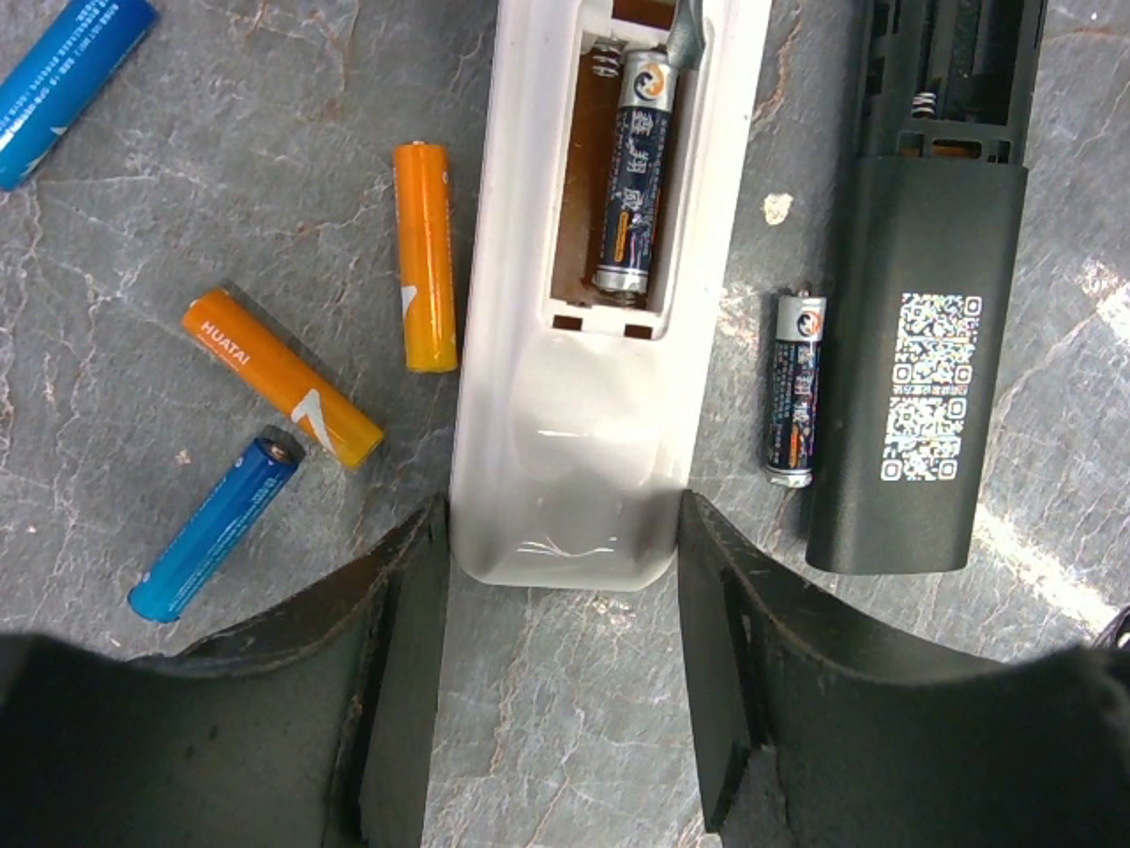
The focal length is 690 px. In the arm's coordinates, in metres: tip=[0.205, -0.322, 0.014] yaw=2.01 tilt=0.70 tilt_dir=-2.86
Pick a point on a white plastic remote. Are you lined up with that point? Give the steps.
White plastic remote: pixel (565, 440)
Where the gripper would land if it went straight down: (565, 516)
Offset right in the image ≈ 0.000 m
Offset up in the image ≈ 0.019 m
Image right, in the arm's axes = (cos(yaw), sin(yaw)) = (cos(2.01), sin(2.01)) = (-0.425, 0.905)
Image up, in the arm's axes = (-sin(yaw), cos(yaw)) = (-0.905, -0.425)
Move = offset right · image right + offset up · image up = 0.000 · (-0.425, 0.905) + 0.019 · (-0.905, -0.425) = (-0.017, -0.008) m
Target = tip + move = (0.205, -0.322) + (-0.017, -0.008) = (0.188, -0.330) m
Length of the move = √((-0.017)² + (-0.008)²) = 0.019 m
Lined up (within 0.02 m)? 0.019 < 0.02, so yes
